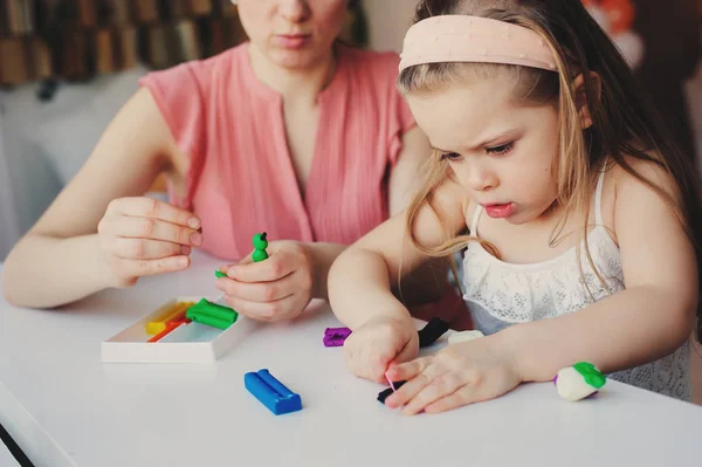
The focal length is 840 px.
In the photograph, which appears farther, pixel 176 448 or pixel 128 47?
pixel 128 47

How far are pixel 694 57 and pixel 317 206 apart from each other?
1.85 m

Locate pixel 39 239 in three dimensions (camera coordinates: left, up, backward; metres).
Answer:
(0.44, -0.01, -1.17)

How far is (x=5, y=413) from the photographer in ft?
2.80

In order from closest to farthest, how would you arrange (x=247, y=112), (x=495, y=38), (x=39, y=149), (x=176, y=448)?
(x=176, y=448) < (x=495, y=38) < (x=247, y=112) < (x=39, y=149)

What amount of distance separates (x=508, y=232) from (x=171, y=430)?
1.77ft

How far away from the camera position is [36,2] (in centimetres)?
249

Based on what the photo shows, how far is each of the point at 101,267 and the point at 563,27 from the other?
631 millimetres

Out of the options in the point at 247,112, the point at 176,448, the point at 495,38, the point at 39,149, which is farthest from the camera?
the point at 39,149

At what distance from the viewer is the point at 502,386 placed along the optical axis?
0.76 metres

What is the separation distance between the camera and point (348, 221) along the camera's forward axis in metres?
1.31

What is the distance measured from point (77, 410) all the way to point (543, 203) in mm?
565

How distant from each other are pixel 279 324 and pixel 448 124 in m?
0.31

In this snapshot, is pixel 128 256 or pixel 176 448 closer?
pixel 176 448

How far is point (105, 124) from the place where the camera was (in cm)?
262

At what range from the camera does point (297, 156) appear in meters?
1.31

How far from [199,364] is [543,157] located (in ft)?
1.44

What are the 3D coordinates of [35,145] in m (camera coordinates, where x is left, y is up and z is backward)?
(0.97, 0.27, -2.59)

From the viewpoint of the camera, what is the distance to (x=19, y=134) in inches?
102

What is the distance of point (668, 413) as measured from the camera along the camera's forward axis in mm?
706

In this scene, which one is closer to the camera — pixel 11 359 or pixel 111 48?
pixel 11 359

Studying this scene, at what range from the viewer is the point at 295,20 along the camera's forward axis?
114 centimetres

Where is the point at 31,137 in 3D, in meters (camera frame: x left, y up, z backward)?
(0.98, 0.29, -2.58)
